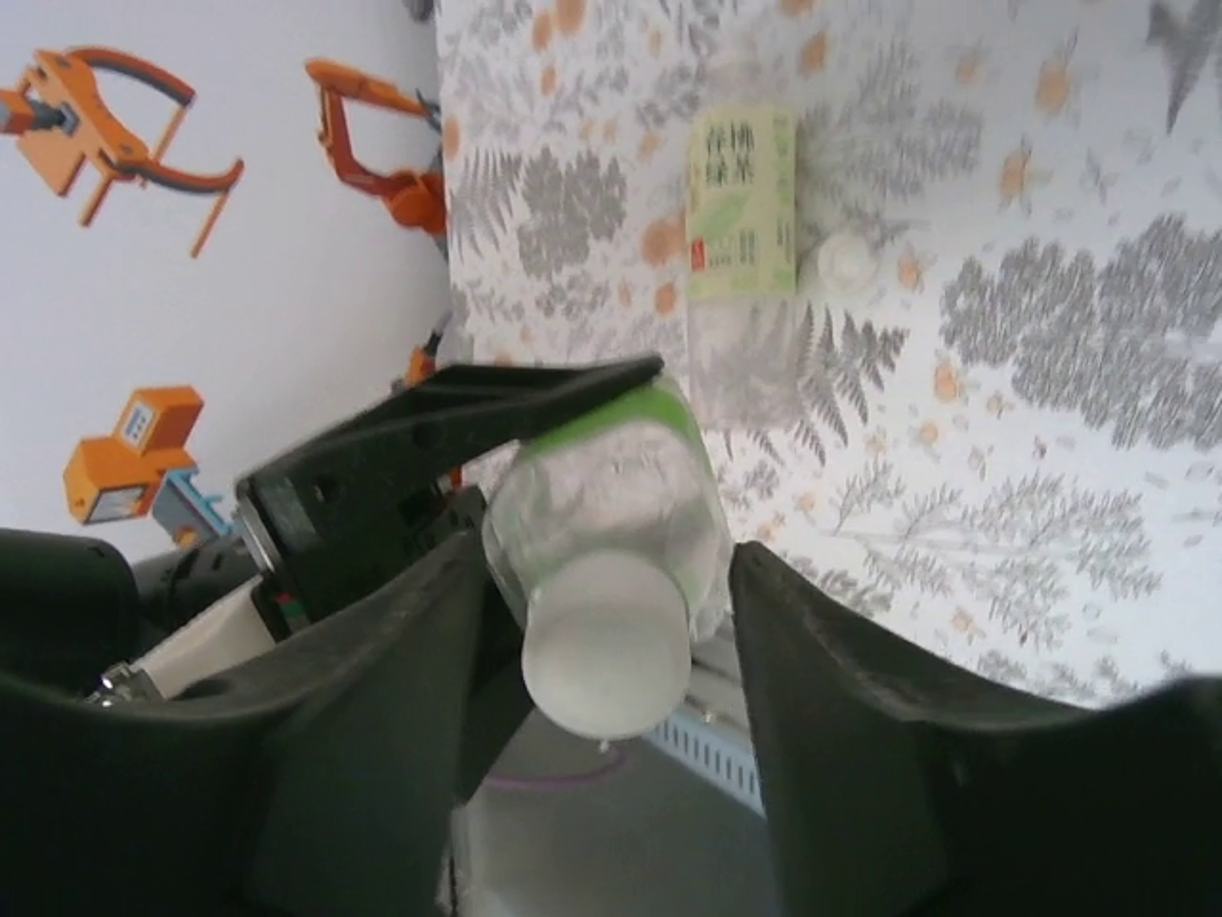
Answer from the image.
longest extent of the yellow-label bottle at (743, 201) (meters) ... 0.228
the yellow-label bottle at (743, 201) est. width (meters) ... 0.056
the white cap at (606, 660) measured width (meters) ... 0.031
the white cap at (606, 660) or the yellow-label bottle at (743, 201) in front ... white cap
